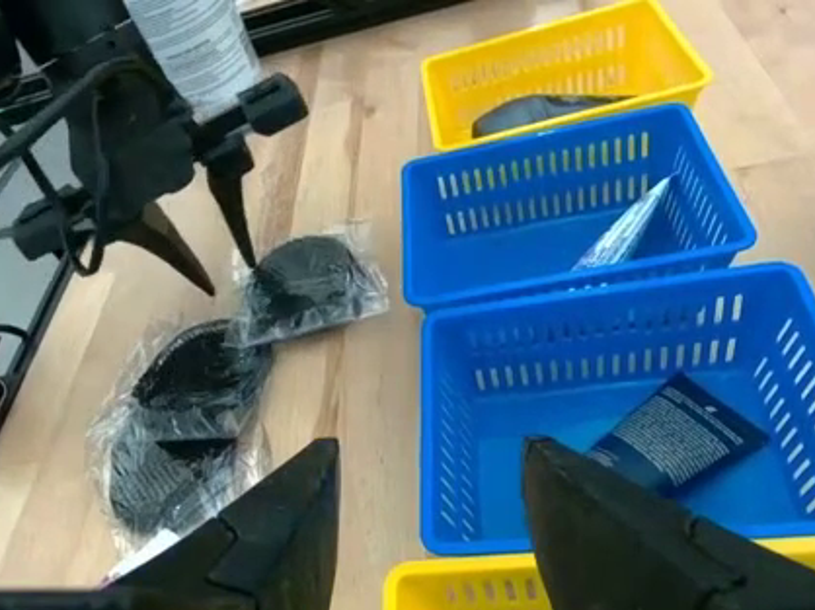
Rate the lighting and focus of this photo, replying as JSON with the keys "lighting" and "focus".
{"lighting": "bright", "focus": "slightly soft"}
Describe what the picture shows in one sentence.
Black robot grippers are over a light wooden surface with dark items in clear plastic wrapping on the left and blue and yellow plastic baskets on the right.
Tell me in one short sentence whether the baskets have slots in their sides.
Yes, the baskets have slots in their sides.
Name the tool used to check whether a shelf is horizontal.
A spirit level
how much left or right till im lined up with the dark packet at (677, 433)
right by 11.9 cm
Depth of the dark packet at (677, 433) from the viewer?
26.2 cm
